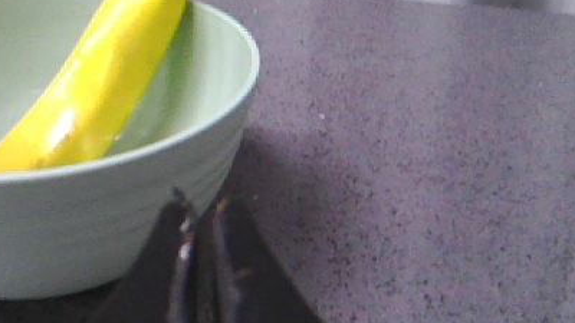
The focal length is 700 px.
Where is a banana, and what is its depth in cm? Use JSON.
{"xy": [79, 115], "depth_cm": 33.9}
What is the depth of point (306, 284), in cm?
31.2
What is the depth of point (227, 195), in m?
0.38
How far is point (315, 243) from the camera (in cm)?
33.9
